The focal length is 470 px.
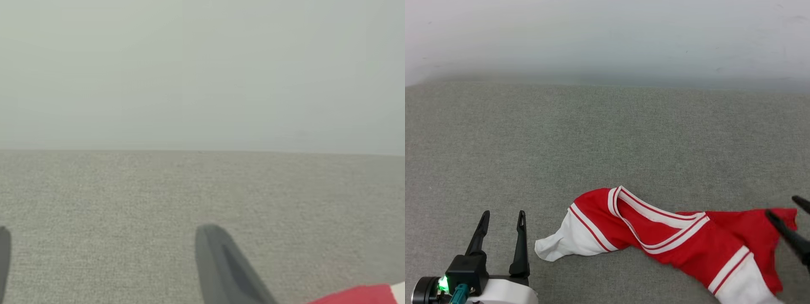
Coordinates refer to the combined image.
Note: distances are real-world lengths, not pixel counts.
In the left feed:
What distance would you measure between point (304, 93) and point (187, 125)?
0.166m

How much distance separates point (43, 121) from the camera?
0.652 m

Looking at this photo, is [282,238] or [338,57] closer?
[282,238]

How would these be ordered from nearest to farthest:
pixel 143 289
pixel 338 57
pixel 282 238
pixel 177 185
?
pixel 143 289 < pixel 282 238 < pixel 177 185 < pixel 338 57

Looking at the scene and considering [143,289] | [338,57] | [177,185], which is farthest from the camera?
[338,57]

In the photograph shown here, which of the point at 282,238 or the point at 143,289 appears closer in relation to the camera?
the point at 143,289

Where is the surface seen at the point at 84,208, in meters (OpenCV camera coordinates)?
(-0.093, 0.043, 0.356)

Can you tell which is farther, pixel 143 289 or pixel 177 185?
pixel 177 185

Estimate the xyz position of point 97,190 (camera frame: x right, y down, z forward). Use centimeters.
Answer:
(-9.0, 3.2, 38.6)

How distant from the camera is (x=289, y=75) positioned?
674 mm

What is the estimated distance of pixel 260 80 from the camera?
0.670 metres

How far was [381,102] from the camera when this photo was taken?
70.8 cm

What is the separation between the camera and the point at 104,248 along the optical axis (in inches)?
12.15

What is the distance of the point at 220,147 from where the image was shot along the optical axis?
27.78 inches

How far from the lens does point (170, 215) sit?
0.354 m

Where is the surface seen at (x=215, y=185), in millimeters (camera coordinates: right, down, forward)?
(9, 30, 408)

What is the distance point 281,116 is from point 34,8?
1.198 feet

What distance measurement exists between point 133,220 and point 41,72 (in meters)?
0.364

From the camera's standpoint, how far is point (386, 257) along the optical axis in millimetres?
330

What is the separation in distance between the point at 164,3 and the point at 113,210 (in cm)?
34.4

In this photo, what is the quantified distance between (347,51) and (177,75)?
0.225 m

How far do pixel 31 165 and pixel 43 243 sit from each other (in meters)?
0.143

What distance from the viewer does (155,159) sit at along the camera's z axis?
462 mm
